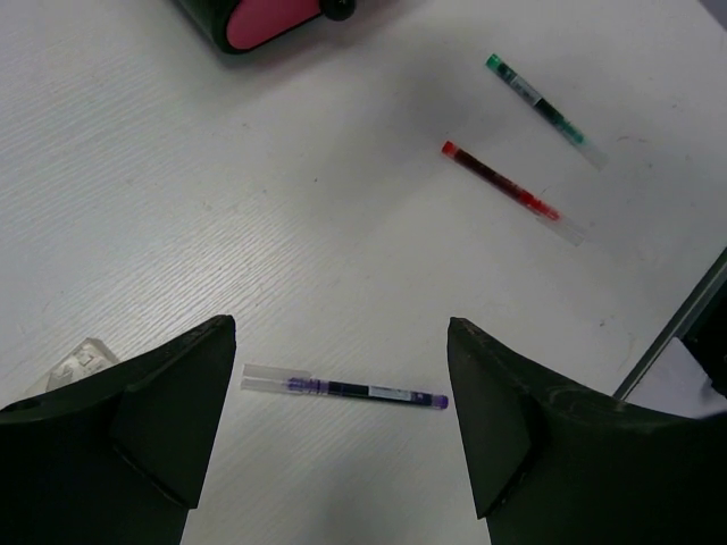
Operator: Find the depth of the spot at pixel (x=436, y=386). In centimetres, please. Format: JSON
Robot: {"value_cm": 31.8}
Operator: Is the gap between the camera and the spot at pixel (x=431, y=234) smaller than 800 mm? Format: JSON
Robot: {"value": true}
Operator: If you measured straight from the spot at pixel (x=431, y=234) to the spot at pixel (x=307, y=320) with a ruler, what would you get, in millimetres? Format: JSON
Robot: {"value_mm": 118}
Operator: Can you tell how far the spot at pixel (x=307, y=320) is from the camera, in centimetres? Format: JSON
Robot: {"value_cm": 30.6}
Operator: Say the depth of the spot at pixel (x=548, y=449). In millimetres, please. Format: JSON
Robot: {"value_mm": 70}
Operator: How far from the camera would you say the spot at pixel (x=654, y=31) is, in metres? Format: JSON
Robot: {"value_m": 0.466}
